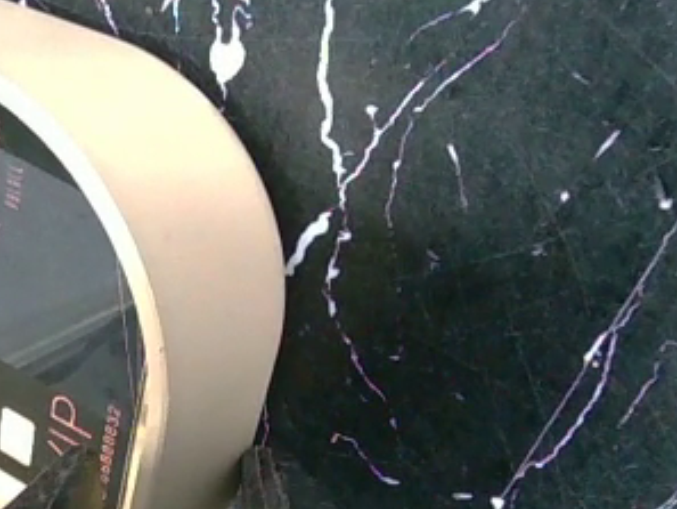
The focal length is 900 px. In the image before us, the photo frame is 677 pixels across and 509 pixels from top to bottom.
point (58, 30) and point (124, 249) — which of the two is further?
point (58, 30)

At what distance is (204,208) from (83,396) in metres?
0.057

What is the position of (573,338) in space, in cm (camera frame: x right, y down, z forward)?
(3.2, 1.2, 12.9)

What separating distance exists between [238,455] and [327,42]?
2.50 inches

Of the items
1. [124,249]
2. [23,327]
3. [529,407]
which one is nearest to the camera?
[124,249]

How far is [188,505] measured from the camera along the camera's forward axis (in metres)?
0.131

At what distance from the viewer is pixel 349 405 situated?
14.6 centimetres

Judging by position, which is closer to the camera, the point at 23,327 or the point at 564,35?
the point at 564,35

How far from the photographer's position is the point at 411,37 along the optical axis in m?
0.128

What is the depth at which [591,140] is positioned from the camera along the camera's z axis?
12.2cm

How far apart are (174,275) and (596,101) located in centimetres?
5.8

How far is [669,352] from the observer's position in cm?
12.4

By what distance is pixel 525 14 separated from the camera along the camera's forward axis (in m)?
0.121

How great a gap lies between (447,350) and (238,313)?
3.2 centimetres

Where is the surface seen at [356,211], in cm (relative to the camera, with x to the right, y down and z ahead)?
(0.2, -0.6, 13.7)

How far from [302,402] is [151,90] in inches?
2.22

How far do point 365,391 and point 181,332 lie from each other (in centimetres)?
3.8

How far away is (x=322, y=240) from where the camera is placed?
14.1 centimetres

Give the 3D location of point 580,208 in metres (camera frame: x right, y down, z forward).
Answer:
(0.031, -0.006, 0.125)

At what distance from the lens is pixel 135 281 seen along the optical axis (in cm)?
11.3

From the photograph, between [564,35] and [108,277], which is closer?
[564,35]

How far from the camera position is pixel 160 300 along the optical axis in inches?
4.51

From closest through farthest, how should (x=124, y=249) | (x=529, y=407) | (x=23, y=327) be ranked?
(x=124, y=249) → (x=529, y=407) → (x=23, y=327)
